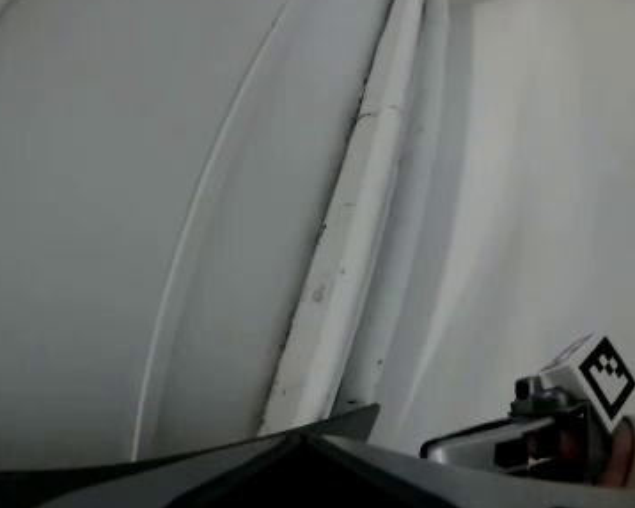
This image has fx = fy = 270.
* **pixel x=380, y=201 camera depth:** 44.6 cm
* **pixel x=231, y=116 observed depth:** 33.1 cm
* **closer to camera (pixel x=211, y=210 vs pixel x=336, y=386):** pixel x=211, y=210
